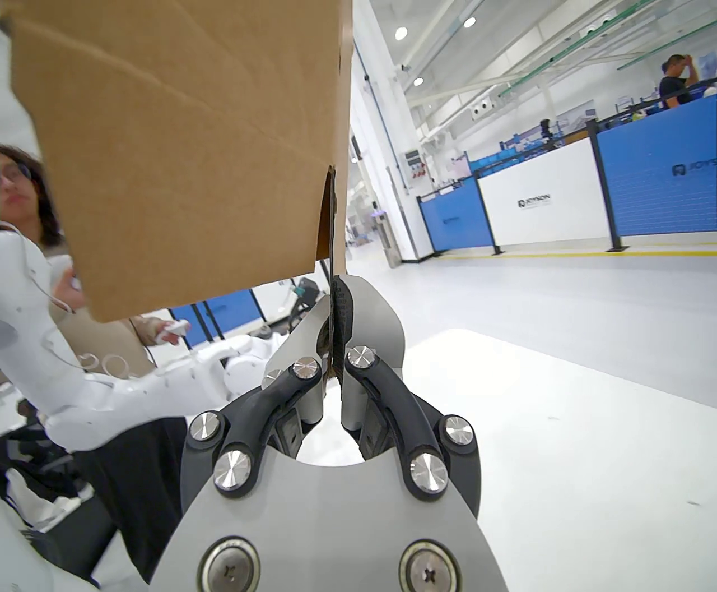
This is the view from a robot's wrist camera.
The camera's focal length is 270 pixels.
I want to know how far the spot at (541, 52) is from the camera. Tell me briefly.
The spot at (541, 52) lies at roughly 357.2 centimeters from the camera.
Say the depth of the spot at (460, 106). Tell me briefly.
The depth of the spot at (460, 106) is 451.7 centimeters.
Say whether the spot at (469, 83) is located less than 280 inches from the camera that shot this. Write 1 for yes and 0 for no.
1
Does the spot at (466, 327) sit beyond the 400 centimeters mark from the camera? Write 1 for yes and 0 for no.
0
